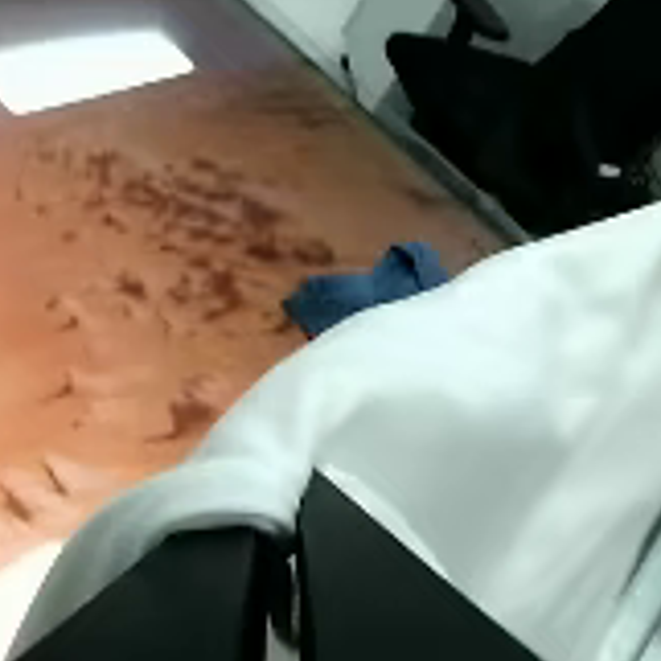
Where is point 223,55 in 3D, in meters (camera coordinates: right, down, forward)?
(-0.128, -0.330, 1.183)

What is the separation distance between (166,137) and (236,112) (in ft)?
0.40

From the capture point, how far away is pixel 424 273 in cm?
102.4

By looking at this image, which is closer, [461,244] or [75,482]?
[75,482]

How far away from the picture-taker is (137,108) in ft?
3.31

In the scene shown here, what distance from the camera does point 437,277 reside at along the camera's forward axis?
1.03 m

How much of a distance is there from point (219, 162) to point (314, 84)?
0.26 metres

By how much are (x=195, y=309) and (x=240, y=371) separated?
0.07 m

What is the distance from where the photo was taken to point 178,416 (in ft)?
2.56

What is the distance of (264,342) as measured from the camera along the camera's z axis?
0.88 meters

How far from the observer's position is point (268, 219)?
3.282ft

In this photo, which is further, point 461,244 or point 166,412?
point 461,244

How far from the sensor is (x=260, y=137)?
3.582 feet

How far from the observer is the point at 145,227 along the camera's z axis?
905 millimetres

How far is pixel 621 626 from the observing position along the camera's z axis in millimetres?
888

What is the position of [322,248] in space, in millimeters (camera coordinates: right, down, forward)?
(-9, -84, 1015)

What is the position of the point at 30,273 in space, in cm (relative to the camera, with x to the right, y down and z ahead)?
(-24.6, -4.7, 79.9)

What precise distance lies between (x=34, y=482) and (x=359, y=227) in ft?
1.66

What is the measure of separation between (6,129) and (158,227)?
0.537 feet

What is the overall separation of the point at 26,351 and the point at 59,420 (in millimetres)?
65
